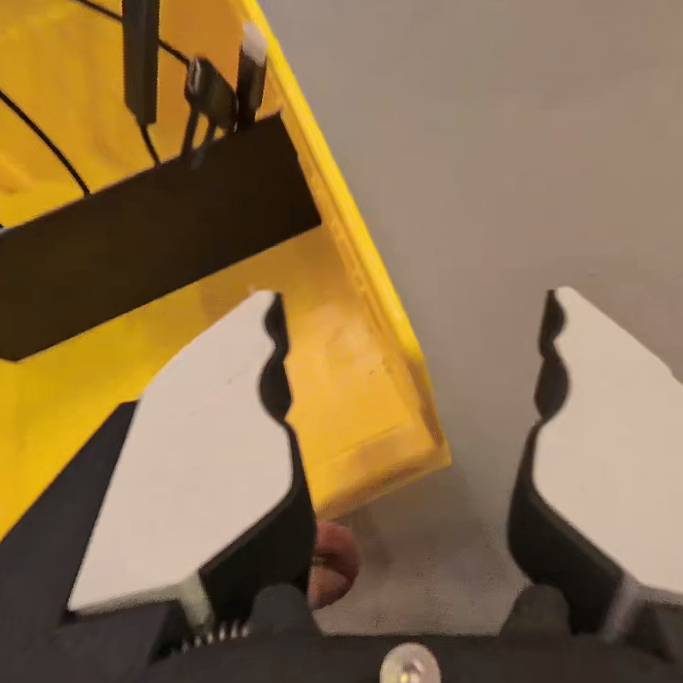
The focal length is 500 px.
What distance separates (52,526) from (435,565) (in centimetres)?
15.6

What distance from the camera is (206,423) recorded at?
88 millimetres

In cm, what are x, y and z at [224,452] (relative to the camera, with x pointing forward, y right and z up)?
(8.2, -1.8, -1.7)

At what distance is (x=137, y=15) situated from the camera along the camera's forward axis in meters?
0.209

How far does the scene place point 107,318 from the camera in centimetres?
28.4

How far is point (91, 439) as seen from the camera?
88 millimetres

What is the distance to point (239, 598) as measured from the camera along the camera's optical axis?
7.1 centimetres

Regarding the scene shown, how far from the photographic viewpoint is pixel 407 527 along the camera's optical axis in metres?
0.204

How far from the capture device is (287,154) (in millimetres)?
219

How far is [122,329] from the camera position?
28.1 cm

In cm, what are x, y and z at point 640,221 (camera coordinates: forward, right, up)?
(22.2, 14.6, 5.9)

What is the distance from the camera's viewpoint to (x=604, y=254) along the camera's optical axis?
222 mm

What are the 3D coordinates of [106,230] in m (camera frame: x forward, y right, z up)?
(0.230, -0.098, 0.048)
